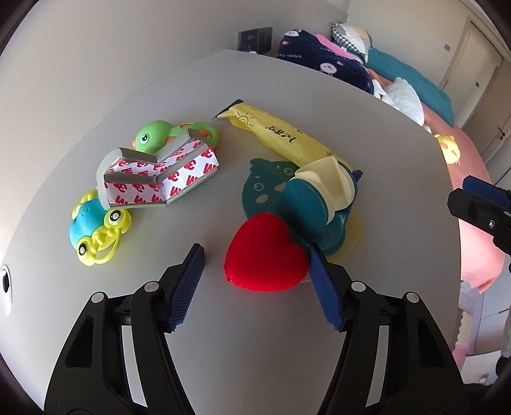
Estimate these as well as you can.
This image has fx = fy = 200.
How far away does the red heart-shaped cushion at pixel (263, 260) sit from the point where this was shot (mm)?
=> 102 millimeters
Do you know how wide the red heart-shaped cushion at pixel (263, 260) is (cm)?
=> 4.2 centimeters
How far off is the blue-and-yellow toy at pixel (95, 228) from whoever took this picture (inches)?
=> 3.8 inches
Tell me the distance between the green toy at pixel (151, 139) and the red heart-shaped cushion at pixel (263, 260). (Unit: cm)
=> 12.5 centimeters
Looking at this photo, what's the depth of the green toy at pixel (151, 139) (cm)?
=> 13.7 centimeters
